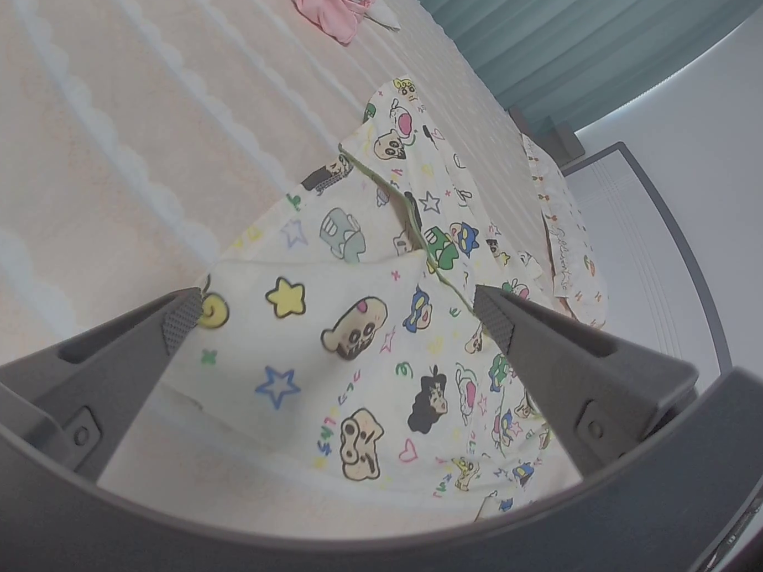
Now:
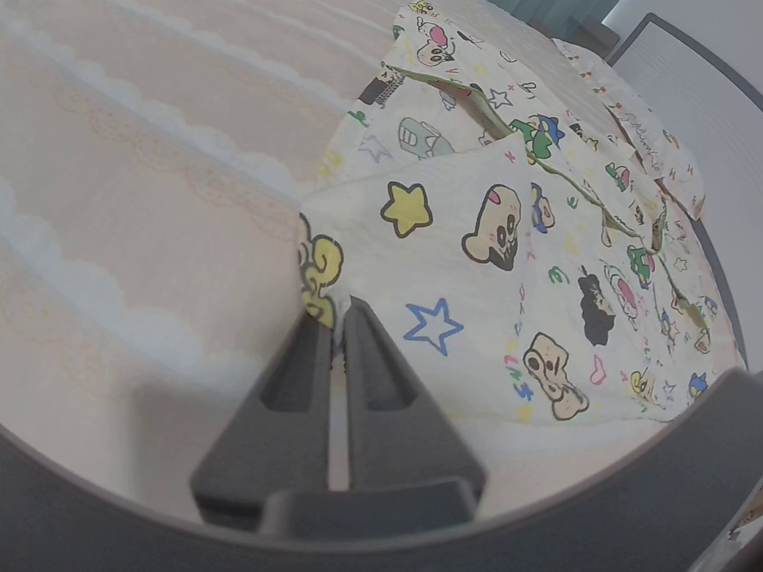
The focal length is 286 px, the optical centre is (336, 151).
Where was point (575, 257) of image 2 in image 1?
[432, 357]
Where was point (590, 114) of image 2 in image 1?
[520, 223]
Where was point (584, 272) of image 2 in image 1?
[433, 371]
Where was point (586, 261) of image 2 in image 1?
[442, 362]
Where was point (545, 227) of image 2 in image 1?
[417, 328]
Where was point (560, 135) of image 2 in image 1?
[475, 245]
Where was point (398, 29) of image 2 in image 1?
[370, 109]
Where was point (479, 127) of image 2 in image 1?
[399, 227]
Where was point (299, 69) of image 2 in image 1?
[261, 140]
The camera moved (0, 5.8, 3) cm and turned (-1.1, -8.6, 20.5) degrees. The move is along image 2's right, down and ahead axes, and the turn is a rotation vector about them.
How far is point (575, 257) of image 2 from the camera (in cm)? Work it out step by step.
Match in image 1: (432, 357)
Lens distortion: too large to triangulate
Estimated depth ~ 16.3 cm
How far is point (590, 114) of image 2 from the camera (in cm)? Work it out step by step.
Match in image 1: (520, 223)
Lens distortion: too large to triangulate
Estimated depth ~ 49.1 cm
